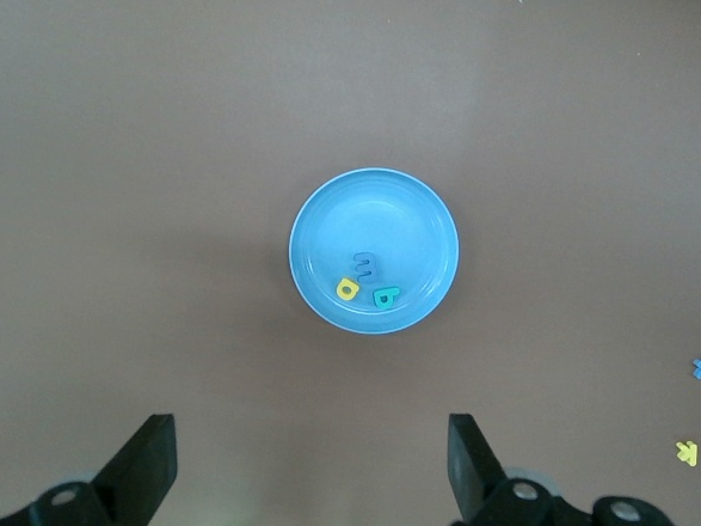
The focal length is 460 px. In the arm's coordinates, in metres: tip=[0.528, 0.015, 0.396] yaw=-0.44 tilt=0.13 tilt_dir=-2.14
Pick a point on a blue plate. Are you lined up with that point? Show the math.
Blue plate: pixel (375, 238)
Going straight down, the gripper lands at: (339, 227)
Error right in the image ~ 0.042 m
Error up in the image ~ -0.014 m
Image right, in the arm's axes = (cos(yaw), sin(yaw)) = (cos(-0.44), sin(-0.44)) = (0.905, -0.426)
Image up, in the arm's axes = (-sin(yaw), cos(yaw)) = (0.426, 0.905)
Move = error right * image right + error up * image up = 0.042 * (0.905, -0.426) + (-0.014) * (0.426, 0.905) = (0.032, -0.031) m
New position = tip + move = (0.528, 0.015) + (0.032, -0.031) = (0.560, -0.016) m
Length of the move = sqrt(0.032**2 + (-0.031)**2) = 0.045 m
Lined up (within 0.02 m)? 0.045 >= 0.02, so no
